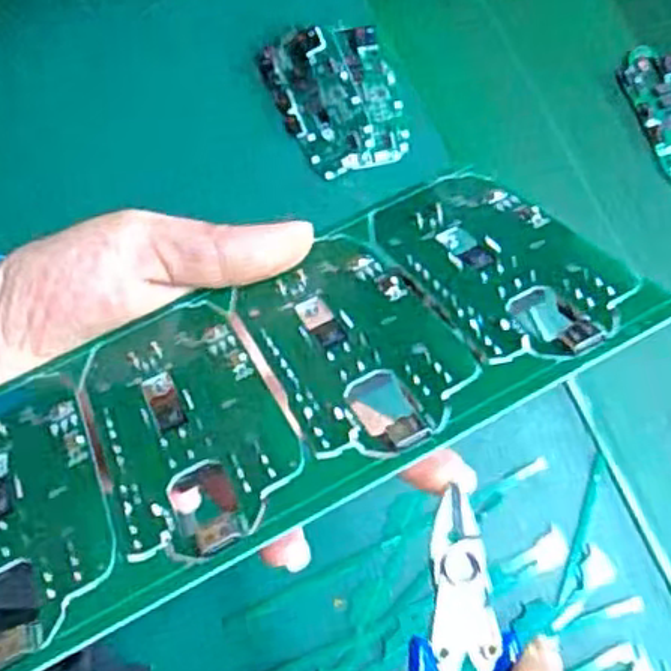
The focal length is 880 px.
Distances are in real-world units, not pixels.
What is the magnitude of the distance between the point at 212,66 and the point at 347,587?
0.314m

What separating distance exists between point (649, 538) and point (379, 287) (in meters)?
0.313

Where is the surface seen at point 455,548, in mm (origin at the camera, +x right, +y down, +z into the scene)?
(35, 62, 261)

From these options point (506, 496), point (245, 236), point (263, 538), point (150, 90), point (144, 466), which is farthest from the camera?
point (150, 90)

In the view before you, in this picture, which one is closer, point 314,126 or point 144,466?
point 144,466

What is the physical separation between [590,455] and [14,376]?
33.1 cm

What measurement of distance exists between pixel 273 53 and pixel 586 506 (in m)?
0.316

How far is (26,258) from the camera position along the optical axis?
0.902 ft

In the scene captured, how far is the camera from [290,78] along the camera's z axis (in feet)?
1.710

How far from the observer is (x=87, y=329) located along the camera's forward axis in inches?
10.70

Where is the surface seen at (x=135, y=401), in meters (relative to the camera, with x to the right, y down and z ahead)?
(-0.055, 0.018, 0.248)

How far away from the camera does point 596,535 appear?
48.5 centimetres

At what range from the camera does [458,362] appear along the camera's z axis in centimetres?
22.1

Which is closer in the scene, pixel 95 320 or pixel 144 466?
pixel 144 466

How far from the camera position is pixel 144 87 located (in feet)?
1.764

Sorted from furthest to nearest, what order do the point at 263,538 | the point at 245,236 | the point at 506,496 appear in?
1. the point at 506,496
2. the point at 245,236
3. the point at 263,538

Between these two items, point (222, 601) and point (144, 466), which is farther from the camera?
point (222, 601)

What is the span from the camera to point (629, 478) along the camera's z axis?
496mm

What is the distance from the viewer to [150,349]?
0.262 metres

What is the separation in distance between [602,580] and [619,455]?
6.9cm

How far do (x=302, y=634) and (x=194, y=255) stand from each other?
279mm

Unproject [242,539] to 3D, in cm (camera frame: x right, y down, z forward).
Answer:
(-2.0, 4.5, 19.7)

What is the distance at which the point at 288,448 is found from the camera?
21.5 centimetres
